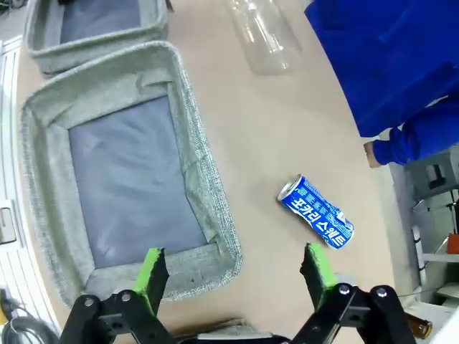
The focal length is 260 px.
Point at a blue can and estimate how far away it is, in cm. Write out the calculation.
Position in the image: (316, 212)
Opposite edges: (308, 223), (328, 201)
Size in the image = √((328 - 308)² + (223 - 201)²) = 30 px
Real size ≈ 4.3 cm
Distance = focal length × real size / size in the image = 260 × 4.3 / 30 = 37.3 cm
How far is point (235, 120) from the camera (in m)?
0.401
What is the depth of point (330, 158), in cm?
43.0
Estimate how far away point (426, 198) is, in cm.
146.9
